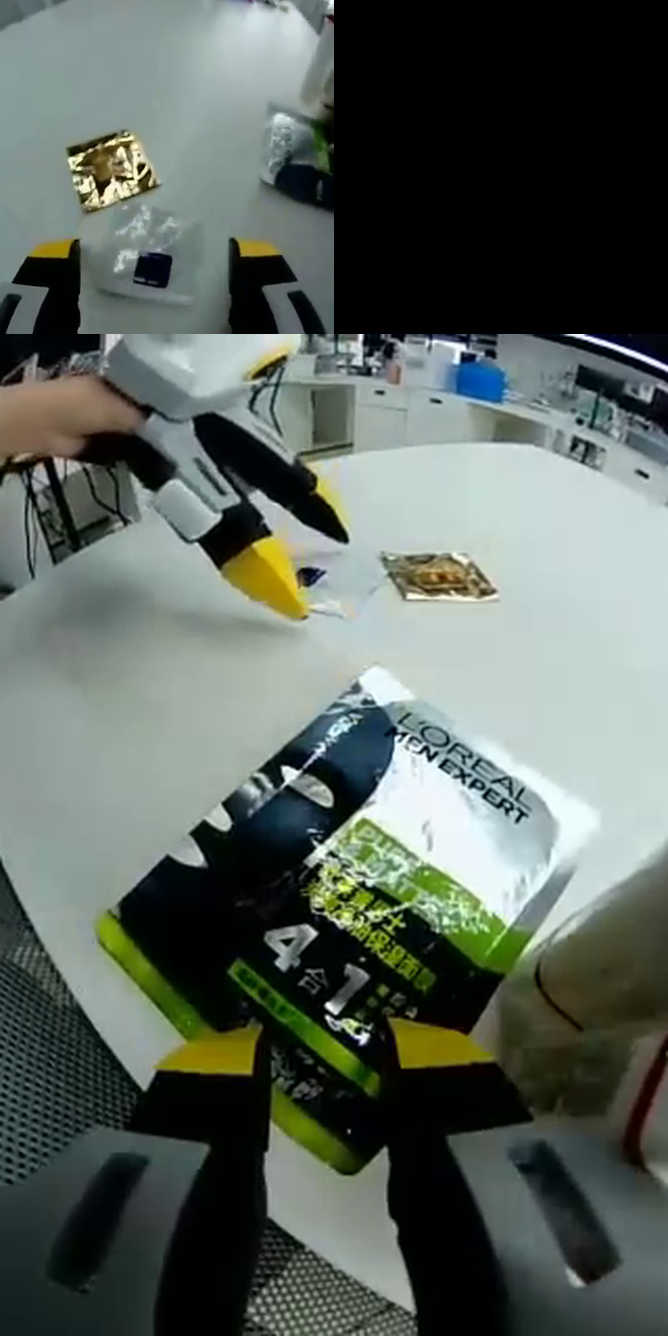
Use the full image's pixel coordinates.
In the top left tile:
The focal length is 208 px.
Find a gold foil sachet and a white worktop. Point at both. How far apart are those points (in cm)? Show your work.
Gold foil sachet: at (108, 170), depth ≈ 16.2 cm
White worktop: at (108, 78), depth ≈ 24.5 cm
Offset in the image plane ≈ 10.9 cm
Depth offset = 24.5 - 16.2 = 8.3 cm
Total distance = sqrt(offset in the image plane^2 + depth offset^2) = sqrt(10.9^2 + 8.3^2) = 13.7 cm
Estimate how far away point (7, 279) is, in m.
0.105
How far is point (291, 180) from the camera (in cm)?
14.3
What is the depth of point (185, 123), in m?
0.191
